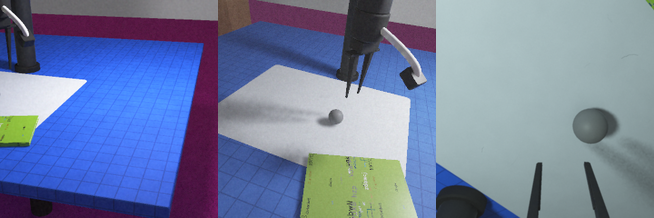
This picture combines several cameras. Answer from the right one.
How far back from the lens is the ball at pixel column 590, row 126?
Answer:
0.196 m
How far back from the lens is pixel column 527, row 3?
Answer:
0.166 m
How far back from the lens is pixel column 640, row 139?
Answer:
0.256 m
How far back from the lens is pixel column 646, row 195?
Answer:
0.335 m
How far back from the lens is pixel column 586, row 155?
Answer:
0.277 m
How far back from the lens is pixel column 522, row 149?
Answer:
0.273 m
